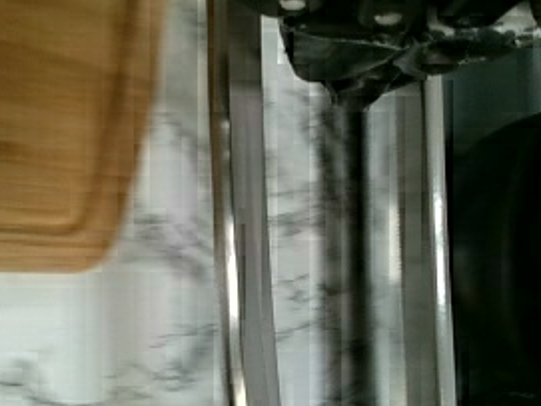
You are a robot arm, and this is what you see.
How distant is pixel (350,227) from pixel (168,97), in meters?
0.148 meters
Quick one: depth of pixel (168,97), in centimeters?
29.2 centimeters
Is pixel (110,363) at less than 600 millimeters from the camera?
yes
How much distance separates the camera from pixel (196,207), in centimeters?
30.2 centimeters
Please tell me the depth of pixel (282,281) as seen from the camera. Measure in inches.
13.5 inches
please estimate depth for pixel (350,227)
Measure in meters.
0.382 meters
